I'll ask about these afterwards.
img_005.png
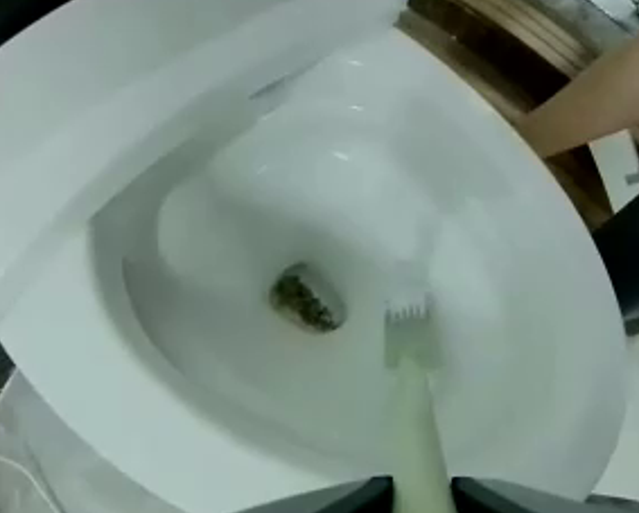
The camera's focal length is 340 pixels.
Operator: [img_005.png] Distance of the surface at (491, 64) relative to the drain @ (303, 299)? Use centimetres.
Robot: 75.4 cm
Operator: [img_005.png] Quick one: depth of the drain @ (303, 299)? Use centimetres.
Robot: 45.3 cm
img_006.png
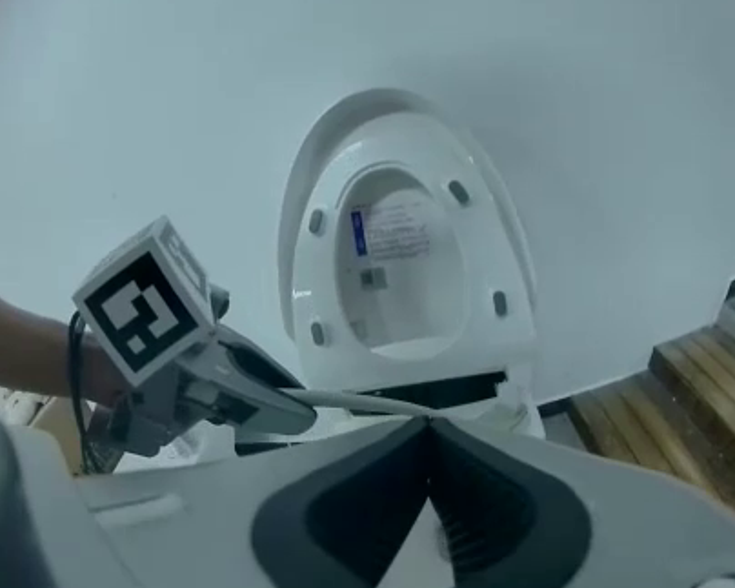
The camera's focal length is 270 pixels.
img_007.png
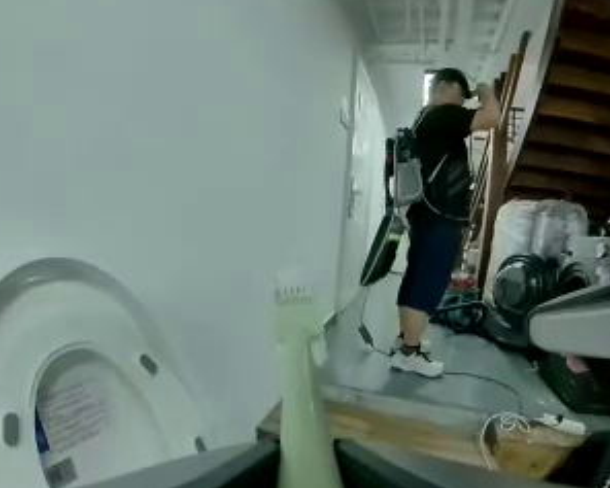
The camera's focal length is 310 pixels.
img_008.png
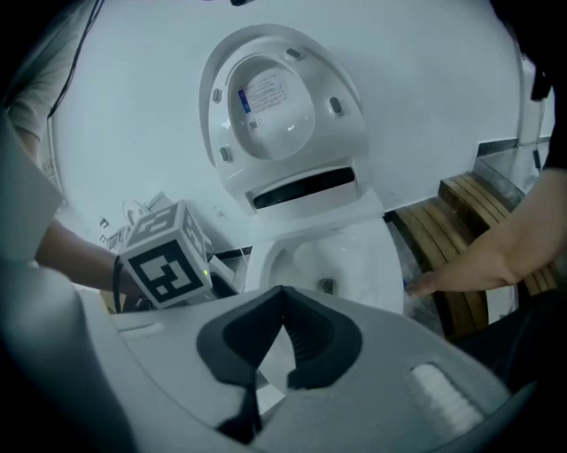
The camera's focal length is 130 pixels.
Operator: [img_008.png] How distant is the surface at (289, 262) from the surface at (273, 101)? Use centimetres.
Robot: 49.7 cm
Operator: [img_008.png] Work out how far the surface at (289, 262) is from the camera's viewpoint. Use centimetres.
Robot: 45.5 cm
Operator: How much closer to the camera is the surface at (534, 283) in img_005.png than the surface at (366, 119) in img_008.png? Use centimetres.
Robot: 11.0 cm
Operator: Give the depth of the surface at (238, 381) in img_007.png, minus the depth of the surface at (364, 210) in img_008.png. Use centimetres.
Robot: 64.6 cm
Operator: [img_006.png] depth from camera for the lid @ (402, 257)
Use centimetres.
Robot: 46.5 cm
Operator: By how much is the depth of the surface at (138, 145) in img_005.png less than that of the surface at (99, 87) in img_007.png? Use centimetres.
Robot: 25.6 cm
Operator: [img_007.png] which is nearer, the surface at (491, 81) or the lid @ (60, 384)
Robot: The lid @ (60, 384)
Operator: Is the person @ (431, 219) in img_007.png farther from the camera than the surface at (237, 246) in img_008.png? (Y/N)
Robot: Y
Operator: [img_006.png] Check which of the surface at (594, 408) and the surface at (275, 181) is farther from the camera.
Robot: The surface at (594, 408)
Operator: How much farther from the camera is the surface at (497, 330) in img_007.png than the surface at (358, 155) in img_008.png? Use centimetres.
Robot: 166.3 cm
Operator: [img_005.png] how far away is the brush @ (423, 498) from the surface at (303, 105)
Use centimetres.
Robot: 33.7 cm
